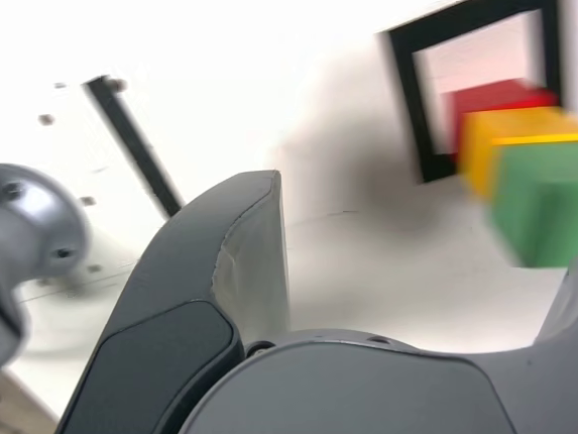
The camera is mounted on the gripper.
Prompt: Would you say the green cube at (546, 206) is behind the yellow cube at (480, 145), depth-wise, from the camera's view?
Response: No

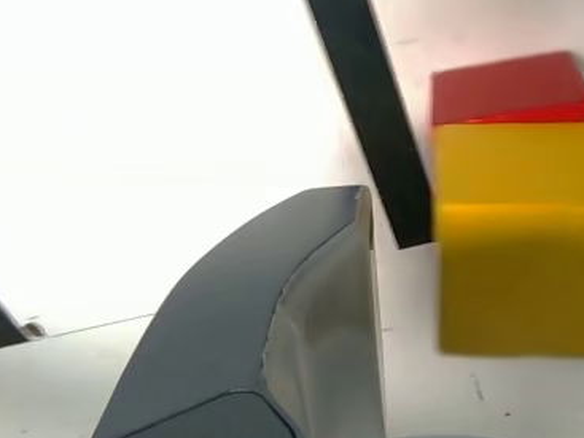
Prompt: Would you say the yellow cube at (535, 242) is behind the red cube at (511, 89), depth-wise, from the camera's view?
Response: No

